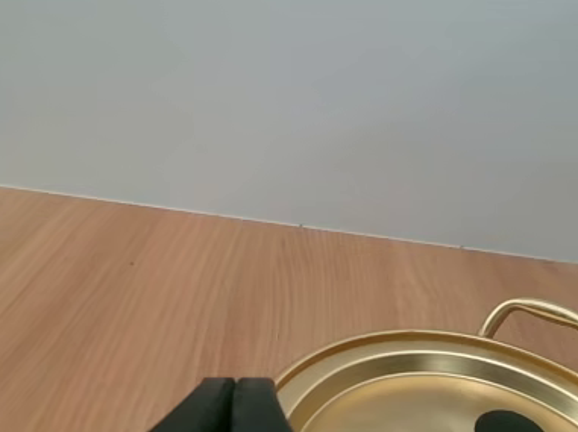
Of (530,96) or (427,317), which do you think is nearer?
(427,317)

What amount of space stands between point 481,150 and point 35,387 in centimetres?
35.0

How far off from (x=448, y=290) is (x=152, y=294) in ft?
0.704

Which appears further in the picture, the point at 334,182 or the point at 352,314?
the point at 334,182

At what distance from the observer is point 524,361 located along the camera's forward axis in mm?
250

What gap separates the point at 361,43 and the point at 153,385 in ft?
0.902

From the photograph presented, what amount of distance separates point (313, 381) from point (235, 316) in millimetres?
163

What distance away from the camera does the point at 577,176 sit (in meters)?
0.460

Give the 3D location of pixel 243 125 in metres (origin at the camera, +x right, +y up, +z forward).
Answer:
(-0.035, 0.070, 0.467)

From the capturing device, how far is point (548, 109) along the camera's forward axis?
0.440 m

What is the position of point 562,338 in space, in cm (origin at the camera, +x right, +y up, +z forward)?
(18.7, -8.4, 39.5)

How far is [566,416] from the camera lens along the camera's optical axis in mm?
232

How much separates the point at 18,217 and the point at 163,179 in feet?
0.380

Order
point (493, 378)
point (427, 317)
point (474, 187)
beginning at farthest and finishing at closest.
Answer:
point (474, 187), point (427, 317), point (493, 378)

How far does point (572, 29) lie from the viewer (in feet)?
1.357

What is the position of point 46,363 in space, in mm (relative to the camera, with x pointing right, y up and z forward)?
(-135, -82, 326)

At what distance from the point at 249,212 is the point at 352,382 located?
0.927 ft

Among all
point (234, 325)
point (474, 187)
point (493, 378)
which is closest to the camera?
point (493, 378)

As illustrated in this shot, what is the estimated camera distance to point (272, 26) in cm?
43.1

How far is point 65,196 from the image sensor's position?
506mm

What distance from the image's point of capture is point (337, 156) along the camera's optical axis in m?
0.472

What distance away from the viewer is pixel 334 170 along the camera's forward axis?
477 mm
